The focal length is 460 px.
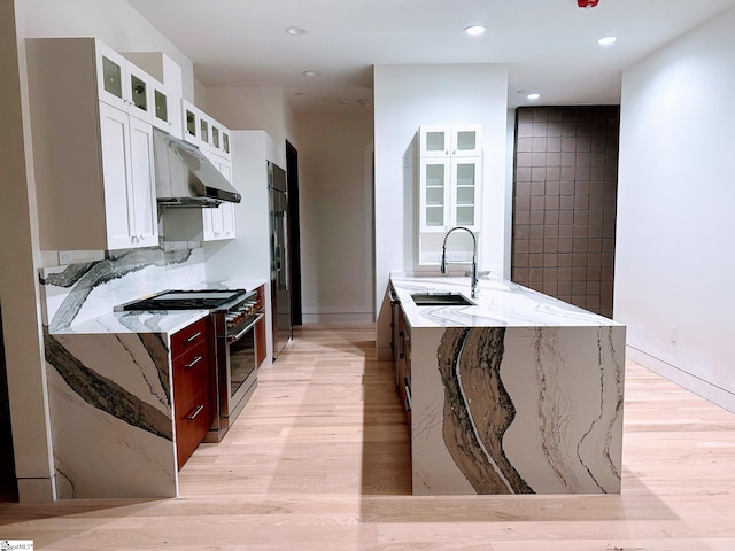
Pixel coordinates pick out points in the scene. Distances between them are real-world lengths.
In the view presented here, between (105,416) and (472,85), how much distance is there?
3.99 meters

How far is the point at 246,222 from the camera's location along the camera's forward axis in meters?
4.38

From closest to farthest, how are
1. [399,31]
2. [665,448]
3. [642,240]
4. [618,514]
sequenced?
1. [618,514]
2. [665,448]
3. [399,31]
4. [642,240]

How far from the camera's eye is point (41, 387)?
7.14 ft

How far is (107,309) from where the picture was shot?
2.74 metres

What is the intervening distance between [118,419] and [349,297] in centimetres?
446

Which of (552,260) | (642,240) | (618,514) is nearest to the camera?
(618,514)

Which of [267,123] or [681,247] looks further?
[267,123]

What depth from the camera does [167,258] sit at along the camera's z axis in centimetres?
362

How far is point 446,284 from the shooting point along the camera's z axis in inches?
155

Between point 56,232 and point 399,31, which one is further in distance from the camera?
point 399,31

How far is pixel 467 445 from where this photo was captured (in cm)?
223

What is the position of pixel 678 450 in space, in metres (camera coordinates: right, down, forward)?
(1.82, 1.03, 2.70)

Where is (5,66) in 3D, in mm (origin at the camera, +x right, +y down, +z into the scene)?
(-1599, -925, 2025)

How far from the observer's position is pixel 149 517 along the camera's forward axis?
214 centimetres

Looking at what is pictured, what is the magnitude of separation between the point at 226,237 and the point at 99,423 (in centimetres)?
210

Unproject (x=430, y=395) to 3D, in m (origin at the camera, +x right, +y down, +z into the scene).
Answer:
(0.30, 0.58, 2.22)

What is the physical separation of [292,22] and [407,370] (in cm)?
264

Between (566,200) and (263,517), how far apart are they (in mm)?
5098

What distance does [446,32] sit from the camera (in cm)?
360

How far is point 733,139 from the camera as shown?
3.21m

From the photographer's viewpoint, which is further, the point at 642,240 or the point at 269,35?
the point at 642,240

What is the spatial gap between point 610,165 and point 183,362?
17.8 feet
